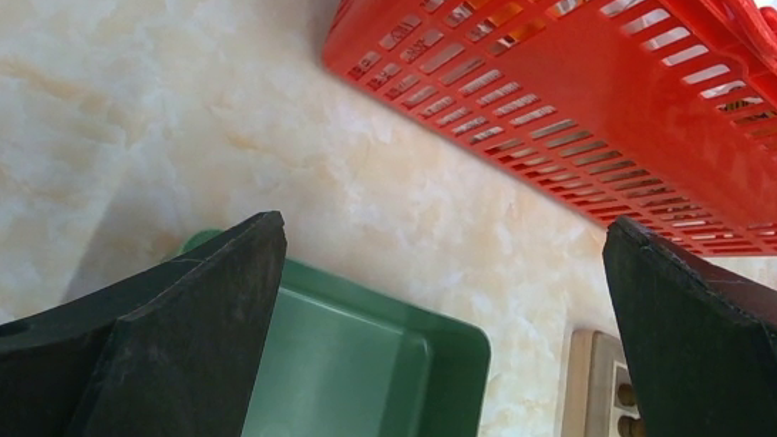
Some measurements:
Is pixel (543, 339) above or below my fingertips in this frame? below
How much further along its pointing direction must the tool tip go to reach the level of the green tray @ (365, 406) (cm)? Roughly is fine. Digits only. 2
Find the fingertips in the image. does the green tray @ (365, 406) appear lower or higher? lower
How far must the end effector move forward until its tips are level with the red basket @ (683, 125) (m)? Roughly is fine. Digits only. 0.14
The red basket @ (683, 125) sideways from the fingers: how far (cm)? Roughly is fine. right: 14
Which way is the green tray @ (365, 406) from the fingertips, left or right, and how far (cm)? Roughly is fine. left: 4
